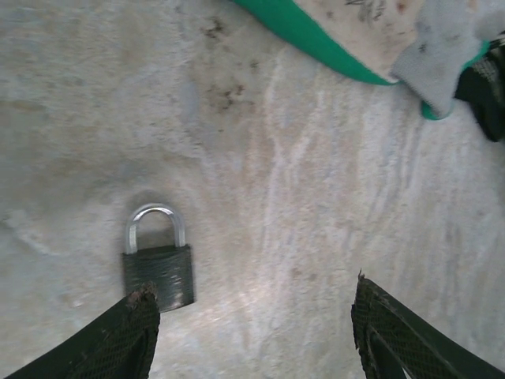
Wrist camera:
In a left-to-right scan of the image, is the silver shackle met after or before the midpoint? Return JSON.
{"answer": "before"}

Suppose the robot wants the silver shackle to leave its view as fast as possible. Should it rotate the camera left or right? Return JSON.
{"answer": "right"}

